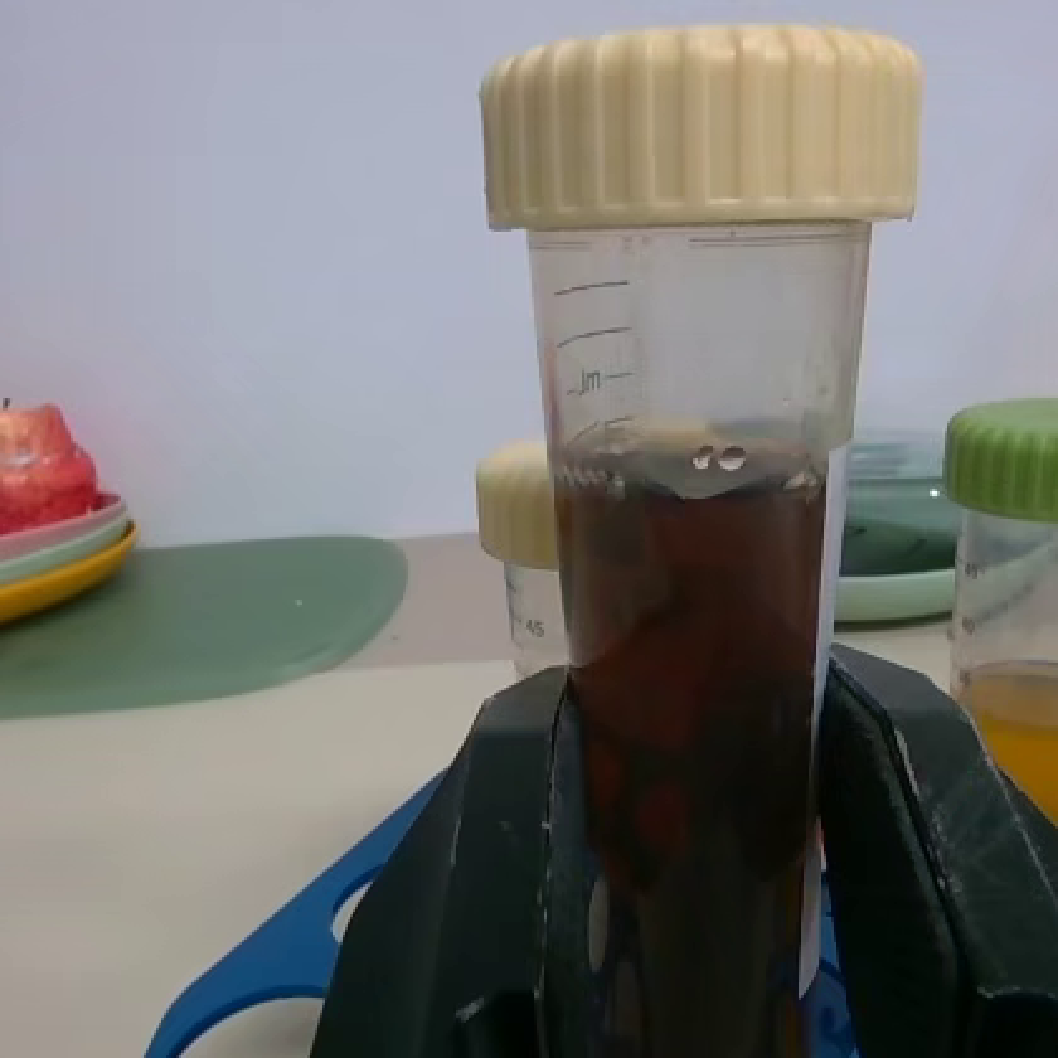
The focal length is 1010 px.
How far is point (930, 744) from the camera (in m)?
0.07
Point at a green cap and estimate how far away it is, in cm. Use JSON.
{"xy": [1026, 459], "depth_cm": 13.4}
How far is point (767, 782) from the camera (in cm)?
8.5
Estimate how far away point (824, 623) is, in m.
0.09
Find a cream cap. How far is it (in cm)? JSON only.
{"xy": [746, 122], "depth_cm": 6.7}
